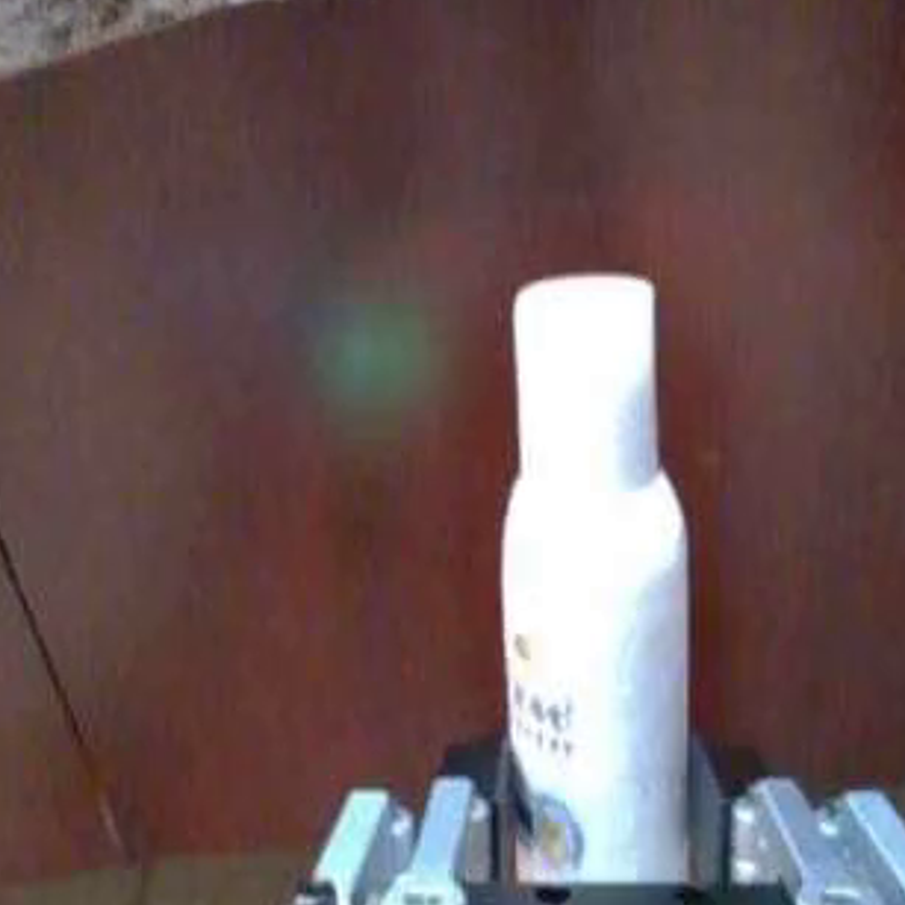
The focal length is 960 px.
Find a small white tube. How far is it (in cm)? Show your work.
Location: (596, 579)
Opposite edges: (502, 580), (688, 580)
Size in pixels = 688 − 502 = 186 px
True size ≈ 3.9 cm
Distance = focal length × true size / size in pixels = 960 × 3.9 / 186 = 20.1 cm
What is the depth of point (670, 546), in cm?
20.0
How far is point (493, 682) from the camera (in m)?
0.546
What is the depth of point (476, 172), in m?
0.425
